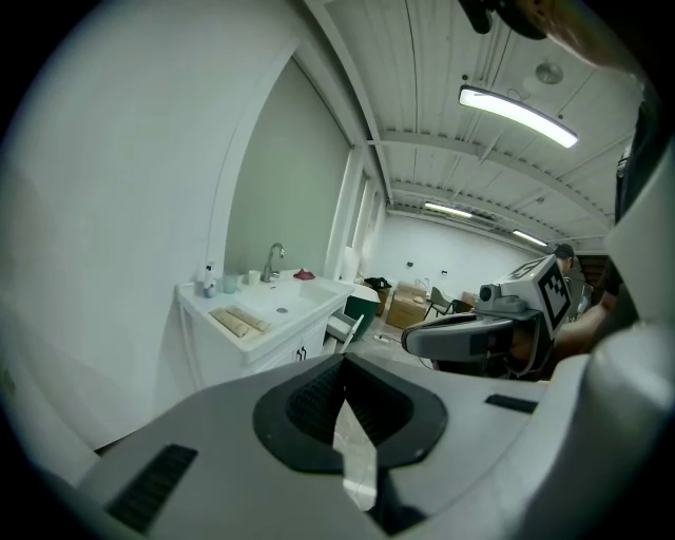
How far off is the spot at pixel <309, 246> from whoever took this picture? The depth is 69.6 inches.
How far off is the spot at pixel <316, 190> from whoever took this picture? The depth is 62.8 inches.
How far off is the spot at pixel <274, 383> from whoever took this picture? The depth is 2.5 inches.
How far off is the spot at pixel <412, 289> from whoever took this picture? The depth is 112.6 inches.
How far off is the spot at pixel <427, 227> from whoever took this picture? The depth is 172.1 inches.
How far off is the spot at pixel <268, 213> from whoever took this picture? The depth is 43.3 inches.
